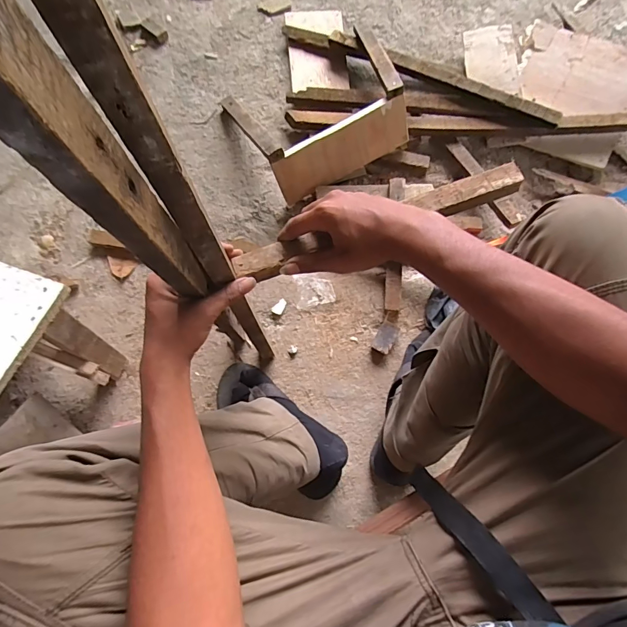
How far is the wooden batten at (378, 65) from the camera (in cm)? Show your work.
Edge pixels: (357, 25), (394, 96)
Physical size: about 16.1 cm
Apparent size = sqrt((394 - 357)^2 + (96 - 25)^2) = 80 px
Focal length: about 410 px
Distance = focal length * physical size / apparent size = 410 * 16.1 / 80 = 82.5 cm
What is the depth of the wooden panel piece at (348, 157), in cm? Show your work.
Edge pixels: (278, 184), (406, 115)
Physical size: about 28.9 cm
Apparent size = sqrt((406 - 278)^2 + (184 - 115)^2) = 145 px
Distance = focal length * physical size / apparent size = 410 * 28.9 / 145 = 81.7 cm
